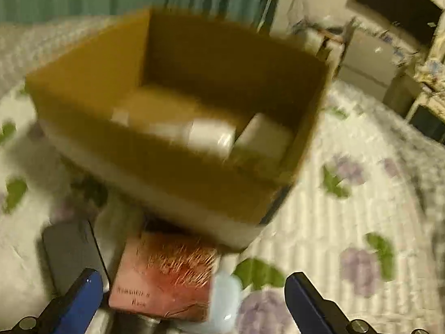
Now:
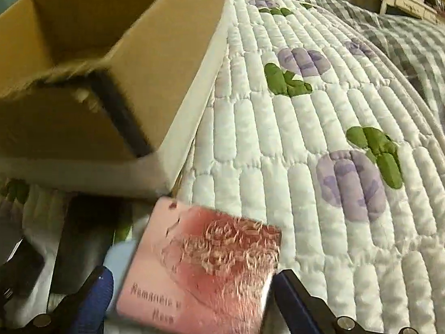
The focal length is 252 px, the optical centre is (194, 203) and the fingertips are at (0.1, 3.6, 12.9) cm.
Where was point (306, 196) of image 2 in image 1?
[332, 272]
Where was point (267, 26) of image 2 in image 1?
[327, 126]
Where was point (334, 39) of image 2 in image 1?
[373, 154]
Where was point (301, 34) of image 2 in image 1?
[350, 143]
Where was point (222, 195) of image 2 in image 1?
[277, 257]
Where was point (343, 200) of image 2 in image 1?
[354, 280]
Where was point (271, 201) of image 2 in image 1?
[310, 269]
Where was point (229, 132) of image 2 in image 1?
[290, 212]
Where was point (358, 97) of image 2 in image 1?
[379, 210]
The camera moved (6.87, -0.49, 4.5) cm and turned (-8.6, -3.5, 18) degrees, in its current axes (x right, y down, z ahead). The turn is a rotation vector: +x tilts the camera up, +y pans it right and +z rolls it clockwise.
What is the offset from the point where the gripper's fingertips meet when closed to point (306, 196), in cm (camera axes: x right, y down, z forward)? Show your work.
Match in image 1: (332, 272)
Lens distortion: too large to triangulate
Depth: about 12.9 cm
Right of the camera: about 6.2 cm
Down from the camera: about -0.4 cm
From the fingertips = (right, down, depth) - fingertips = (6.2, -0.4, 12.9) - (0.1, 3.6, 12.9) = (6.1, -4.0, 0.0) cm
Between the fingers? no
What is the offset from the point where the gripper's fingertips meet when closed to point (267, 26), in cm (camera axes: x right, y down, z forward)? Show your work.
Match in image 1: (327, 126)
Lens distortion: too large to triangulate
Depth: about 21.0 cm
Right of the camera: about 7.7 cm
Down from the camera: about -18.8 cm
From the fingertips = (right, down, depth) - fingertips = (7.7, -18.8, 21.0) - (0.1, 3.6, 12.9) = (7.6, -22.4, 8.1) cm
Between the fingers? no
